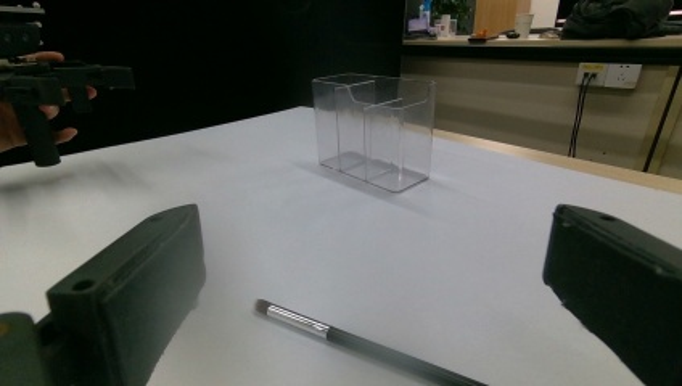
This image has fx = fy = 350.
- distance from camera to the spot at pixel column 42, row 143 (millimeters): 369
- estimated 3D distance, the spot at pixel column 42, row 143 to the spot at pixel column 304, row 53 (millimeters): 772
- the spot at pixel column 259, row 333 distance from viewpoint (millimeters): 198
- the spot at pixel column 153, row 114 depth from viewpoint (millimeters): 789
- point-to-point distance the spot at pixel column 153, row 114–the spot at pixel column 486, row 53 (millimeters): 1187
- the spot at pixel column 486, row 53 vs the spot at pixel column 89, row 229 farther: spot at pixel column 486, row 53
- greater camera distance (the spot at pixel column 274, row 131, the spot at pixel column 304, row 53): spot at pixel column 304, row 53
